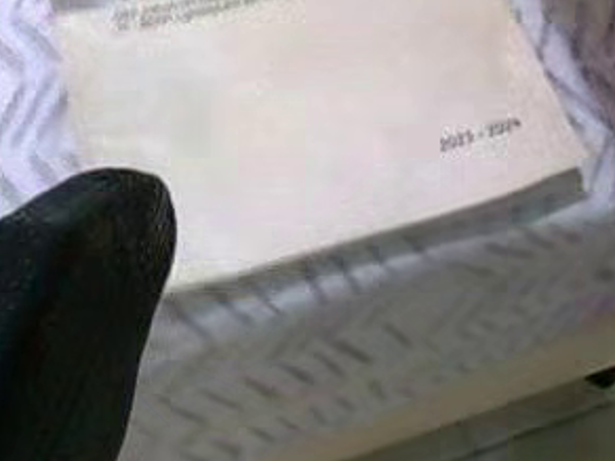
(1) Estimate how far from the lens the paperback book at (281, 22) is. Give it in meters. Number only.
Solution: 0.386
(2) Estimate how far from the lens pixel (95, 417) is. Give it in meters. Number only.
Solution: 0.084
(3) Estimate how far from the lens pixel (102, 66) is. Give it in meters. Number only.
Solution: 0.377
